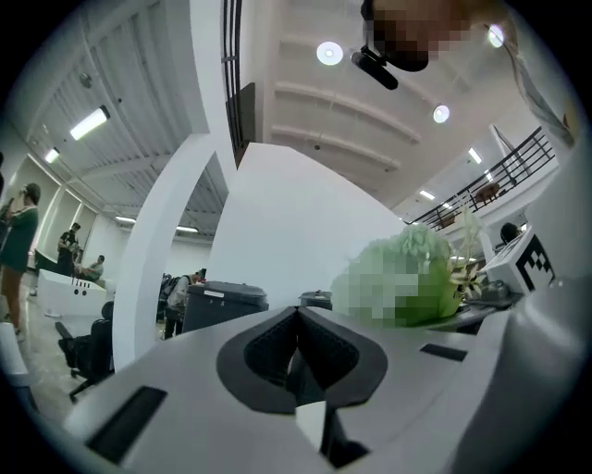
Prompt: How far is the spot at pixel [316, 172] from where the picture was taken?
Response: 7.5 ft

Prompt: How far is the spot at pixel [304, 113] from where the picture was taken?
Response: 11.8 ft

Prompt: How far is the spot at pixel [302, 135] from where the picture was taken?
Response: 13.8 ft

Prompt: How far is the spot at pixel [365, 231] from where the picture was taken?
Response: 6.7 ft

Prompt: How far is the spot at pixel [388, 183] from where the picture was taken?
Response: 17.8 ft

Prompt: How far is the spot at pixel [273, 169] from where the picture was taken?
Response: 7.0 ft

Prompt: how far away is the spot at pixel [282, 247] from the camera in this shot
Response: 5.6 ft

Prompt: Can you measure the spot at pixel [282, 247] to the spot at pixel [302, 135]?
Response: 14.7 ft

